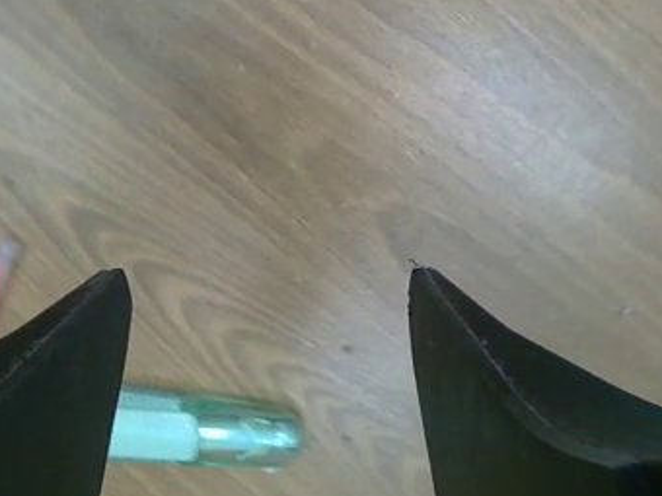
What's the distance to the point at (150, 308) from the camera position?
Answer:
about 10.8 in
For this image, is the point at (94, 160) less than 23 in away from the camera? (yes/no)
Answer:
yes
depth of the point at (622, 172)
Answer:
about 10.4 in
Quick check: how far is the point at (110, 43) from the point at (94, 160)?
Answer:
about 1.6 in
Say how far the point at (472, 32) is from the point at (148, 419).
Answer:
about 6.8 in
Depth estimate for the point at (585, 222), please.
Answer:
about 10.5 in
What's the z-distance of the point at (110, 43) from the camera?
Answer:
about 9.8 in
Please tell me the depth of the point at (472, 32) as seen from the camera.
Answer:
about 9.9 in
